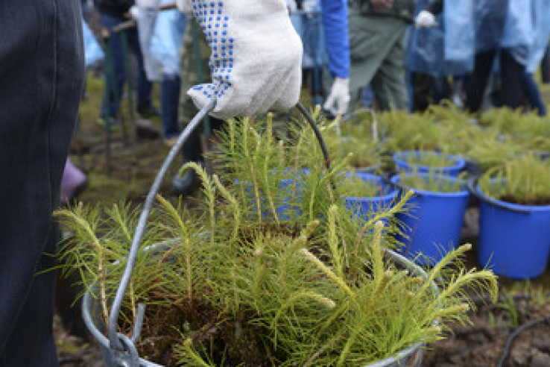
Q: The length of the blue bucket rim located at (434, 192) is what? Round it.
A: 1 ft
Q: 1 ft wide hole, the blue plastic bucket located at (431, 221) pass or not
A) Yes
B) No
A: A
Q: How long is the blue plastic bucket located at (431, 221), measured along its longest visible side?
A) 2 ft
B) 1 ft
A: B
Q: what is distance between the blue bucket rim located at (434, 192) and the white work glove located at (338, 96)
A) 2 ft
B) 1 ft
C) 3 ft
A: A
